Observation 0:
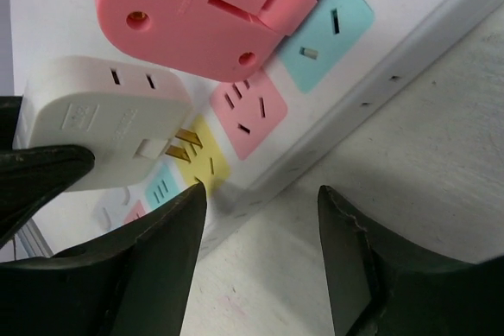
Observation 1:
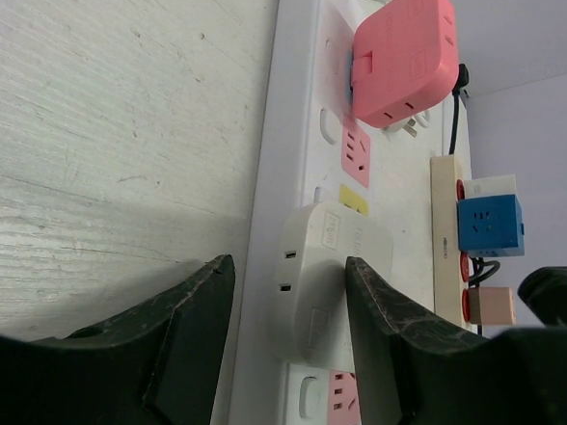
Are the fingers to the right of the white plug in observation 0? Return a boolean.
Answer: True
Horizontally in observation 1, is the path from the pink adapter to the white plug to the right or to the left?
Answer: Left.
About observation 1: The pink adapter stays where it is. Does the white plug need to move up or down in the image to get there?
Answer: Up.
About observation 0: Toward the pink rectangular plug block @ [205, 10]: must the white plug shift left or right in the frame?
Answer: Right.
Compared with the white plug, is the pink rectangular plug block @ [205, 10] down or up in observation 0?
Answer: Up.
